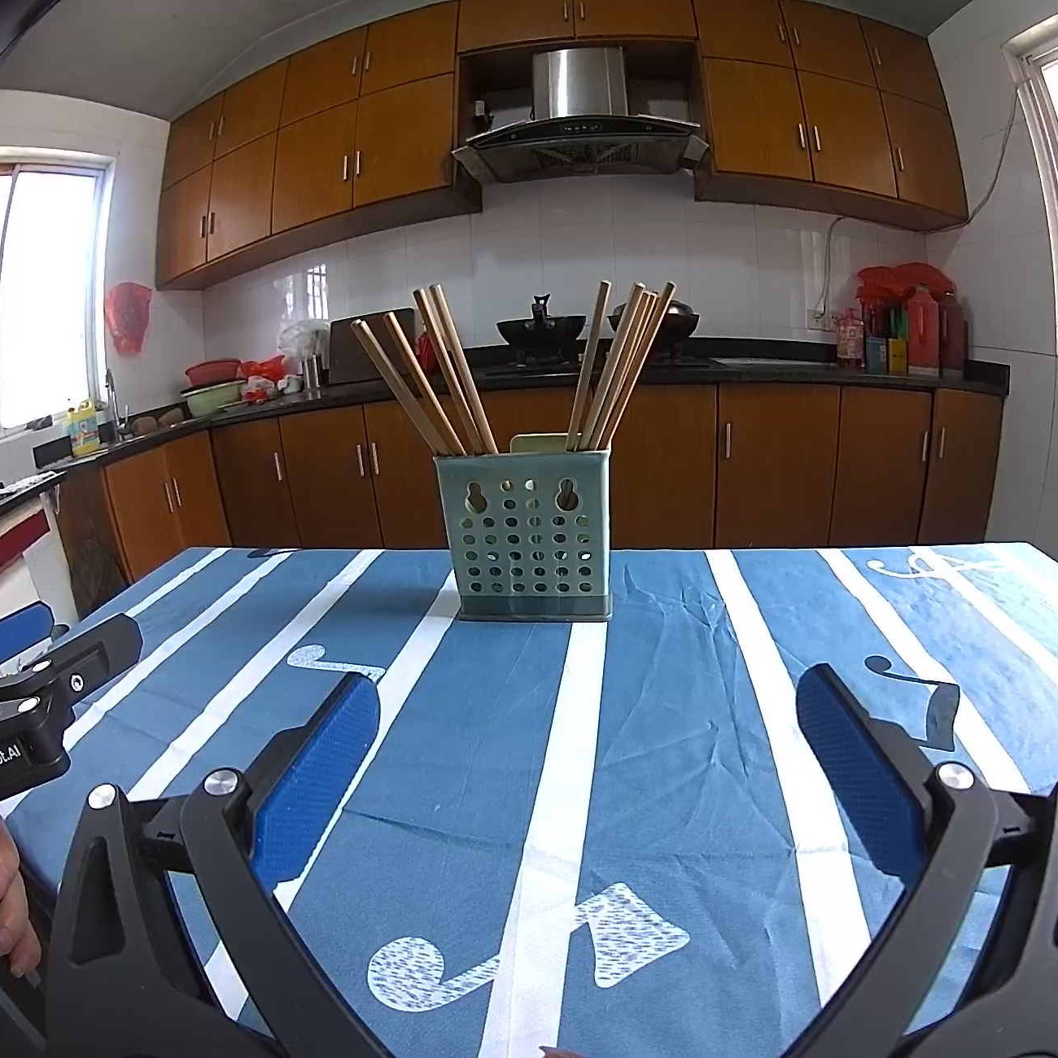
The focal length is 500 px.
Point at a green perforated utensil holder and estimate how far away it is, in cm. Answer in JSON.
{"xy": [524, 512], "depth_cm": 38.0}
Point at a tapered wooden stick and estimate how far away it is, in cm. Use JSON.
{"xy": [375, 351], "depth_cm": 30.6}
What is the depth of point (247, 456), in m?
1.595
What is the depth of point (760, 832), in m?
0.207
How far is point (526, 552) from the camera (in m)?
0.394
